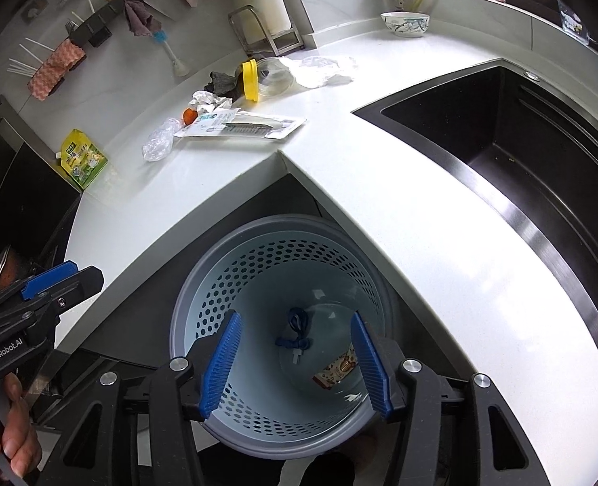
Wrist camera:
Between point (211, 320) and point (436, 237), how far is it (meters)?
0.301 m
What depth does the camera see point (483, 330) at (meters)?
0.111 m
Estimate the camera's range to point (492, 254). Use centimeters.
13.1 cm
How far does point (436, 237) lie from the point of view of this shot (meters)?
0.151 m
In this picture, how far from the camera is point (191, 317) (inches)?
11.6 in
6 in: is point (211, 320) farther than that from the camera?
yes
